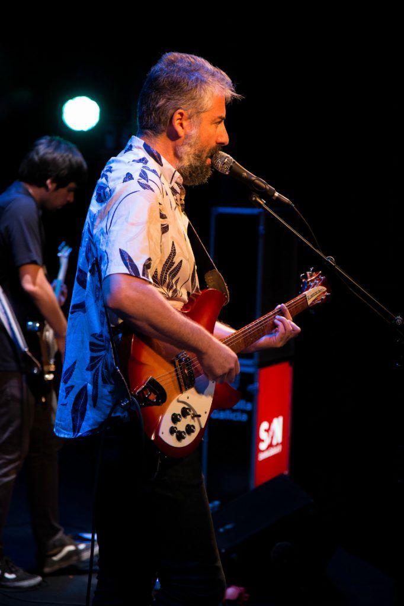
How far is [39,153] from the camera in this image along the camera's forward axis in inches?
137

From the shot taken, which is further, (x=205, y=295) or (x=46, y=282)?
(x=46, y=282)

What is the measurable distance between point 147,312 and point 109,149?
3613 millimetres

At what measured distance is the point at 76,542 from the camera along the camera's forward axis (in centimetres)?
361

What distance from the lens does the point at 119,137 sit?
504 cm

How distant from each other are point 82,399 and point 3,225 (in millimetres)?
1585

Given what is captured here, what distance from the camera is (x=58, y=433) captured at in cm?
192

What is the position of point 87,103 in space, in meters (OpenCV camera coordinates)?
(-0.86, -1.50, 4.97)

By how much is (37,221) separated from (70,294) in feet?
9.23

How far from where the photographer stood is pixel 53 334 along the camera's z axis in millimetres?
3438

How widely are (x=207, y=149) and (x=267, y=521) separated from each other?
2015 millimetres

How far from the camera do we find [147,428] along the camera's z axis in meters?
1.78

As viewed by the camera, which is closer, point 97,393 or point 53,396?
point 97,393

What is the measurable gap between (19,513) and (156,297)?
3.20 meters

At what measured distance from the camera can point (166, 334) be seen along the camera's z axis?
1.73 meters

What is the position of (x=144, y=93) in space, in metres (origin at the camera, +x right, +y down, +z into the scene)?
(-0.18, -0.66, 2.10)

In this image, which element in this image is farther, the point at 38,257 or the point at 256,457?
the point at 256,457

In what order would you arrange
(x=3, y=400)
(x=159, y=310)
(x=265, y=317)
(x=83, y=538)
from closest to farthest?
(x=159, y=310)
(x=265, y=317)
(x=3, y=400)
(x=83, y=538)

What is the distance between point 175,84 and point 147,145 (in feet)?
0.72

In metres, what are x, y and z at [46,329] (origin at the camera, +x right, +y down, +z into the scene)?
(-0.80, 0.14, 3.43)

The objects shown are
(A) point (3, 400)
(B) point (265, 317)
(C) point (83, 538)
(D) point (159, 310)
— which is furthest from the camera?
(C) point (83, 538)

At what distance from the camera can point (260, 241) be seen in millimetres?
4246

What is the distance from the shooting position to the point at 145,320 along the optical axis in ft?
5.57
